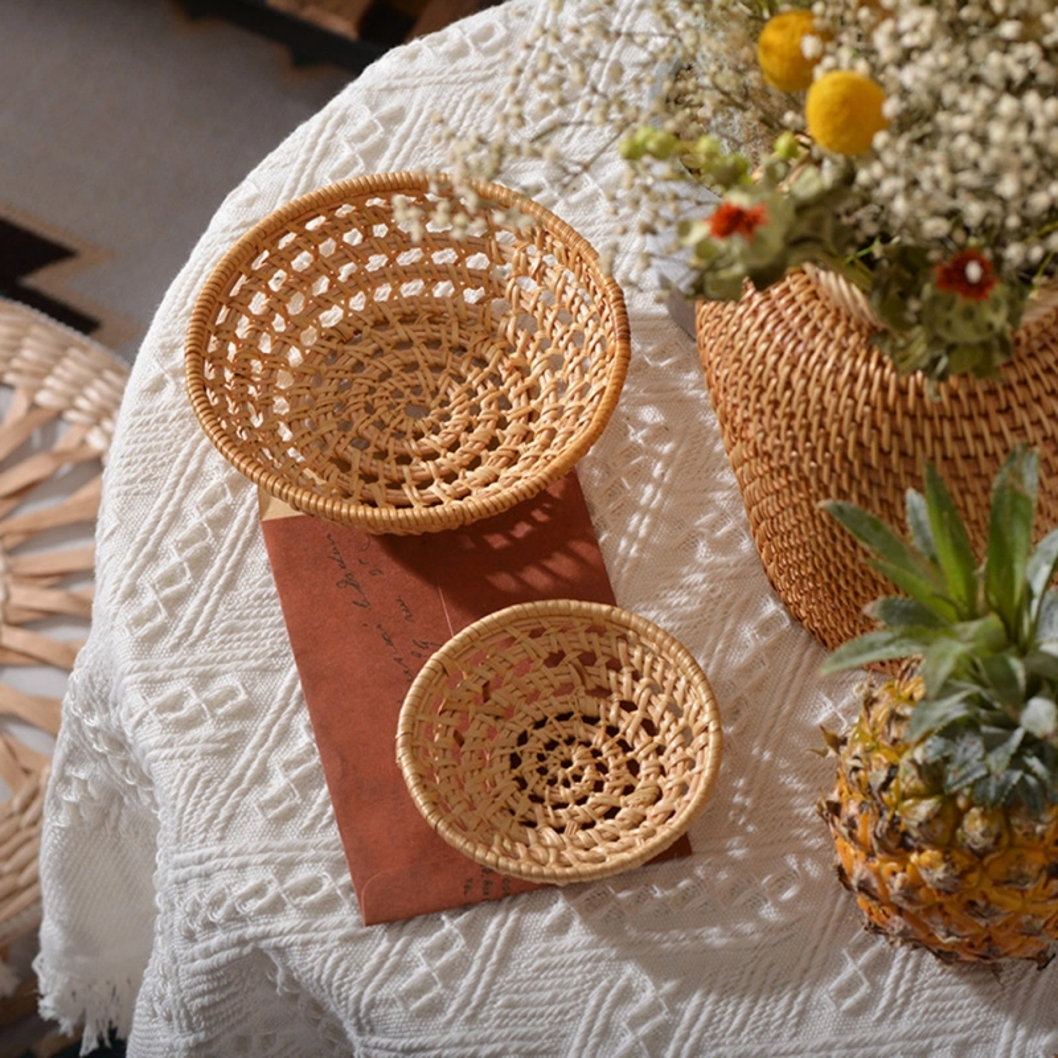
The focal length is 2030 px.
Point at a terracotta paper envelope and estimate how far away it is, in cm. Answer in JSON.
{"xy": [389, 644], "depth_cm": 97.6}
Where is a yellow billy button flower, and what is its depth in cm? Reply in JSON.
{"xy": [844, 111], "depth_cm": 72.2}
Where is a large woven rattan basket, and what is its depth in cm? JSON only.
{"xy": [405, 352], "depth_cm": 103.8}
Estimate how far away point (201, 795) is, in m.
0.951
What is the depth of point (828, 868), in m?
0.935
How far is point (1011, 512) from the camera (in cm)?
76.5
